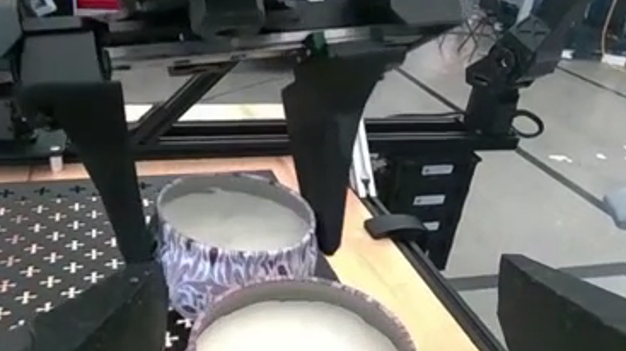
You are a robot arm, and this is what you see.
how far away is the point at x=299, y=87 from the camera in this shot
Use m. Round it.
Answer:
Somewhere near 0.22 meters.
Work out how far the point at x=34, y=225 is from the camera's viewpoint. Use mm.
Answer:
It's about 463 millimeters away.
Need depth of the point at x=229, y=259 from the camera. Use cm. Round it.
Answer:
That's 18 centimeters.
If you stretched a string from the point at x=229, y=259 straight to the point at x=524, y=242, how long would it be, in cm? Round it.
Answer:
Around 228 centimeters, point to point.
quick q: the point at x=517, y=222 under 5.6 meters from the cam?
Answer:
yep
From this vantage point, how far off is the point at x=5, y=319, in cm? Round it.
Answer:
Approximately 36 centimeters.
